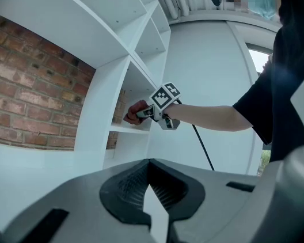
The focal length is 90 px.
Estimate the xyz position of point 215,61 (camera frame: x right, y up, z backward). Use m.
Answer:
(0.651, 0.594, -0.657)

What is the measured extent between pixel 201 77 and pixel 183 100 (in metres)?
0.290

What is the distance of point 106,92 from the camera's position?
0.256 m

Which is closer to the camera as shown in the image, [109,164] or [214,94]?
[109,164]

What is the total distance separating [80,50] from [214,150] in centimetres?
99.1

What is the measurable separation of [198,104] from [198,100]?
43mm

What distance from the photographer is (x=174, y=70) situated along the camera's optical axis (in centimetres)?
83.6

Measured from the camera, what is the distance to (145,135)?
0.480 meters

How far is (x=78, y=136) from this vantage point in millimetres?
304

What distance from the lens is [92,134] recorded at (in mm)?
253

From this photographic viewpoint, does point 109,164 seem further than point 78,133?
Yes

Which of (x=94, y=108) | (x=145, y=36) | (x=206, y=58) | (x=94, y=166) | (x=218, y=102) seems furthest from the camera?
(x=206, y=58)

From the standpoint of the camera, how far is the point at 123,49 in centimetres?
22.6

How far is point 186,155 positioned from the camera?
2.197 feet

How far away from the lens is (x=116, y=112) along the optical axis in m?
0.623

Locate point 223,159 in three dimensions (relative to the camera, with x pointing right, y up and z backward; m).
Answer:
(0.550, -0.294, -0.541)

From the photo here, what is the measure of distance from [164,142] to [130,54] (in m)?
0.688
